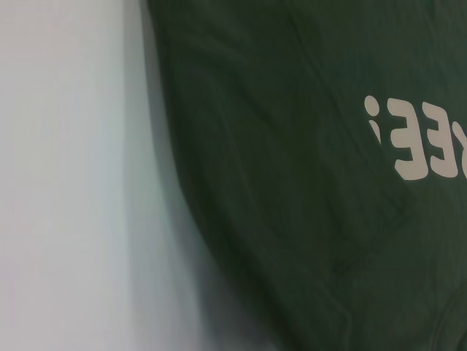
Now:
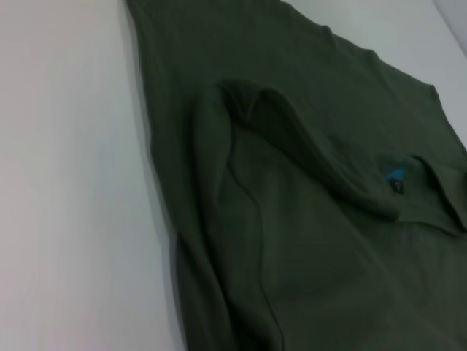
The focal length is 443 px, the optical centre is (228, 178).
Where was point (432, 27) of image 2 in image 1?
out of view
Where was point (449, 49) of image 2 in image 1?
out of view
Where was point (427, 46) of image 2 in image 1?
out of view
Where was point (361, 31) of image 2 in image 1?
out of view
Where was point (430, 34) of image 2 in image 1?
out of view
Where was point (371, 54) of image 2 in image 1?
out of view
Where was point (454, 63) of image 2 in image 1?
out of view
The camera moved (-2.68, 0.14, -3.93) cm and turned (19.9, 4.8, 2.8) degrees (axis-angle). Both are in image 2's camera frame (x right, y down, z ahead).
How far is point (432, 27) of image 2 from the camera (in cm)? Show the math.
Match in image 1: out of view, so can't triangulate
Depth by eye ~ 89.1 cm
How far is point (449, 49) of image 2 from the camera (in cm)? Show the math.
Match in image 1: out of view, so can't triangulate
Depth by eye ~ 87.8 cm
